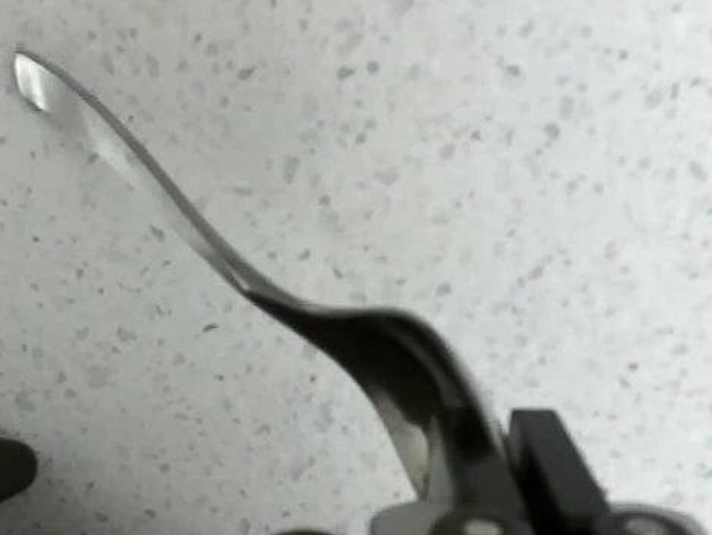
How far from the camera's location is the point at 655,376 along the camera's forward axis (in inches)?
7.85

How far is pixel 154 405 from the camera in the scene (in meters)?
0.25

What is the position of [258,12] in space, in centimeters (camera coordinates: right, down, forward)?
(-1.9, -4.9, 22.1)

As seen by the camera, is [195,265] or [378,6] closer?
[378,6]

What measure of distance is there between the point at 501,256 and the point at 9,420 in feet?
0.45

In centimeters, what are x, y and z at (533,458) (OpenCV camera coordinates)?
(2.5, 2.7, 15.8)

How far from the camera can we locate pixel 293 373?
233 mm

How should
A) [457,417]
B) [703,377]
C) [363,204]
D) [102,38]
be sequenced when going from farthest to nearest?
[102,38] > [363,204] > [703,377] > [457,417]

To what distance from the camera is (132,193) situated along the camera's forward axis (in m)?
0.24

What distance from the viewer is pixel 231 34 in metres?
0.23

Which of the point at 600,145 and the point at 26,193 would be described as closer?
the point at 600,145

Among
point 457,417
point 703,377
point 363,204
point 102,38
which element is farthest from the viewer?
point 102,38

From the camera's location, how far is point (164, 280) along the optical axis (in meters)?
0.24

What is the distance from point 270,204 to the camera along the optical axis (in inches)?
8.98

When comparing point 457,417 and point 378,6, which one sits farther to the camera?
point 378,6

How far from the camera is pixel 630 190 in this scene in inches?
7.71

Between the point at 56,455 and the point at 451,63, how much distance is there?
13.8 cm

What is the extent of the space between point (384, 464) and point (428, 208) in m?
0.05

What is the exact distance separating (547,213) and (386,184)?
0.104 feet

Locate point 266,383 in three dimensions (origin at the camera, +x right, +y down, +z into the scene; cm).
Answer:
(-1.9, 2.5, 23.7)

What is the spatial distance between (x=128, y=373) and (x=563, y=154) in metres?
0.11

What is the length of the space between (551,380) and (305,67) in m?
0.08

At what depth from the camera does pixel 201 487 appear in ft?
0.82
